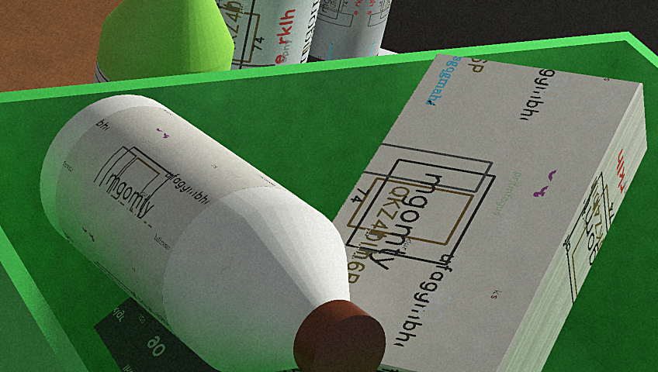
Along the camera's viewing axis, the bottle at (206, 242) is 25.2 inches out.
As the crow flies, the surface at (276, 19) to the bottle at (206, 242) is 15.1 inches.
The segment joining the surface at (393, 225) and the surface at (258, 255) has a length of 4.3 inches.
A straight line from the surface at (209, 7) to the surface at (284, 315) would be 12.1 inches long.
Along the optical axis, the surface at (651, 184) lies beyond the surface at (284, 315) by 11.1 inches.
When the surface at (393, 225) and the surface at (276, 19) are compared by distance to the camera, the closer is the surface at (393, 225).
